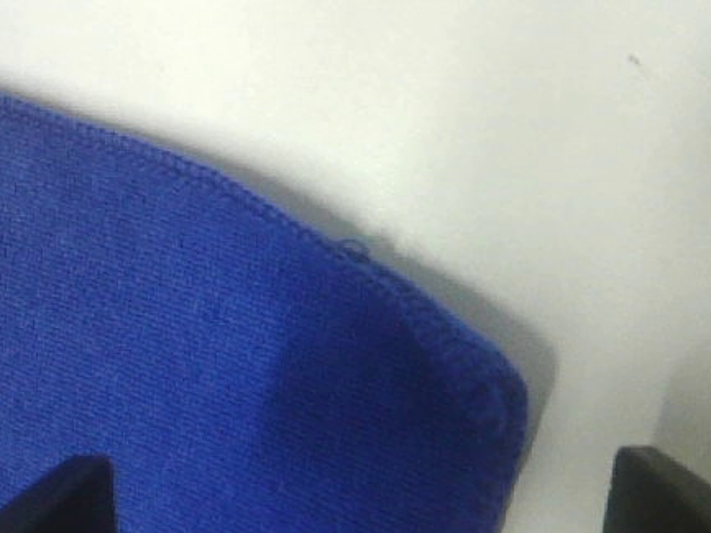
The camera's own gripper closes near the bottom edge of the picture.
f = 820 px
how much to nudge the hand left or right for the large royal-blue fuzzy microfibre towel at 56,289
Report lengths in centimeters. Reply in plain English. Answer: 6.4 centimeters left, roughly.
How far away along the pointing direction is the large royal-blue fuzzy microfibre towel at 56,289 from the gripper fingertips in centimeters? Reply in plain English. Answer: About 6.9 centimeters along the axis.
